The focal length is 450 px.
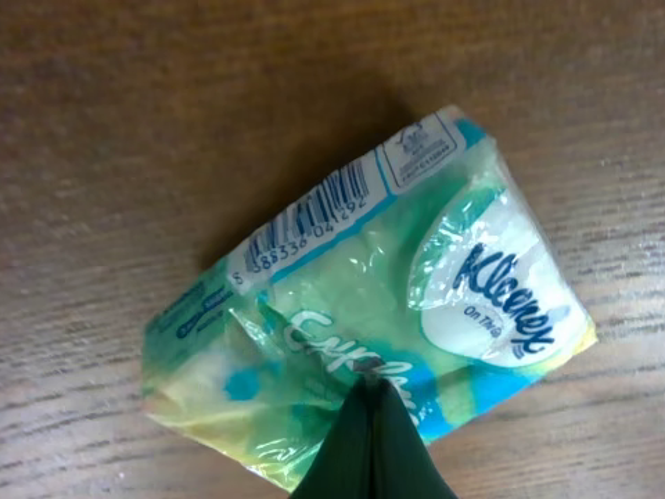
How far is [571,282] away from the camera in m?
0.103

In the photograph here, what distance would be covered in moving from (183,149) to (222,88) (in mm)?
15

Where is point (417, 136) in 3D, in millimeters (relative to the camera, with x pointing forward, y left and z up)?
(74, -14, 19)

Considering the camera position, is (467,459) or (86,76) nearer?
(86,76)

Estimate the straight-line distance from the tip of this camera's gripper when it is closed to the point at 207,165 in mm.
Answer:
61

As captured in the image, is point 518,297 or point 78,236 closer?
point 518,297

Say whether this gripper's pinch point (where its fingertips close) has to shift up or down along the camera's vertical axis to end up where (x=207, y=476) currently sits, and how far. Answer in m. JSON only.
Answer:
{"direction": "down", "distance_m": 0.027}

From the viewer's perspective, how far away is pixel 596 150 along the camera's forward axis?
9.2cm

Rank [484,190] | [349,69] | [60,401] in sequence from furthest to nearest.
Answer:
[60,401] > [349,69] > [484,190]

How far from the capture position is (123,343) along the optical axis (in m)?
0.110

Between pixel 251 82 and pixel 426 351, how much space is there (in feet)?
0.201

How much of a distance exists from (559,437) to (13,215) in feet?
0.470

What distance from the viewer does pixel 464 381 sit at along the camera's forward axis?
0.084m

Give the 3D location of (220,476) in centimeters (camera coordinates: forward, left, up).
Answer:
(12.4, 3.0, -6.1)

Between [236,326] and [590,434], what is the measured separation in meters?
0.104

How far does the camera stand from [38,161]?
9.6 centimetres

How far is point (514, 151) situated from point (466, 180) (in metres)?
0.033

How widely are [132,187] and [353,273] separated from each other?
0.053 m

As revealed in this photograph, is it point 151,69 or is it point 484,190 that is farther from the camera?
point 151,69

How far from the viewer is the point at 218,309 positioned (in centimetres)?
8.3

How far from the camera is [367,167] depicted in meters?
0.077

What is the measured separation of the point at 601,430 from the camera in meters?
0.118

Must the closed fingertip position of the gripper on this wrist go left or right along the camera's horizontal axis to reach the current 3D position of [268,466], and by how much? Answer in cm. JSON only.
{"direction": "left", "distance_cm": 2.1}

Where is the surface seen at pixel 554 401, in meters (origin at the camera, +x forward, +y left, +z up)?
(0.115, -0.060, -0.041)

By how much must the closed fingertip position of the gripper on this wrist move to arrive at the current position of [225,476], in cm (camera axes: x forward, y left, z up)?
(2.9, 3.7, -2.7)

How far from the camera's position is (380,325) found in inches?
3.06

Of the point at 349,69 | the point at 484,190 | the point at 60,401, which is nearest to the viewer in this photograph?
the point at 484,190
